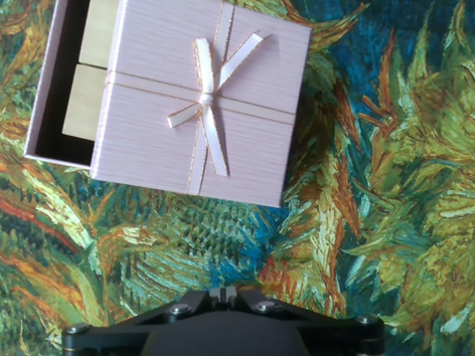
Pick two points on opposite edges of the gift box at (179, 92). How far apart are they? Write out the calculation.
Actual span ≈ 20.3 cm
Opposite edges: (43, 68), (294, 113)
Span in the image = √((294 − 43)² + (113 − 68)²) = 255 px
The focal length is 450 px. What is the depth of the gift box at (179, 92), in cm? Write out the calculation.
Depth = focal length × actual span / span in the image = 450 × 20.3 / 255 = 35.8 cm
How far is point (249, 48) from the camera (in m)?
0.350
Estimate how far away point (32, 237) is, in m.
0.423
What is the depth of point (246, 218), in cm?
42.4
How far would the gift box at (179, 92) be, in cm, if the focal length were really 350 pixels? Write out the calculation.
Depth = focal length × actual span / span in the image = 350 × 20.3 / 255 = 27.9 cm
